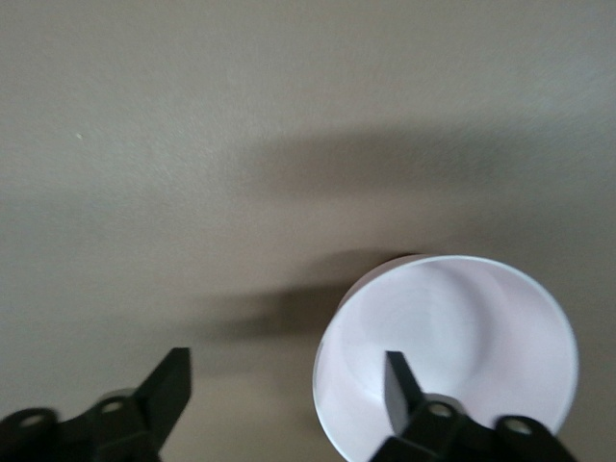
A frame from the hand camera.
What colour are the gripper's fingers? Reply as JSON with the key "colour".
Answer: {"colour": "black"}
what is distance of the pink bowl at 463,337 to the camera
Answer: 20.5 centimetres
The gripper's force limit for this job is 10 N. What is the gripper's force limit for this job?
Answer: 10 N
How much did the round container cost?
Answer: The photo can't show what the container cost.
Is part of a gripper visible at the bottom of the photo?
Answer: Yes, it is.
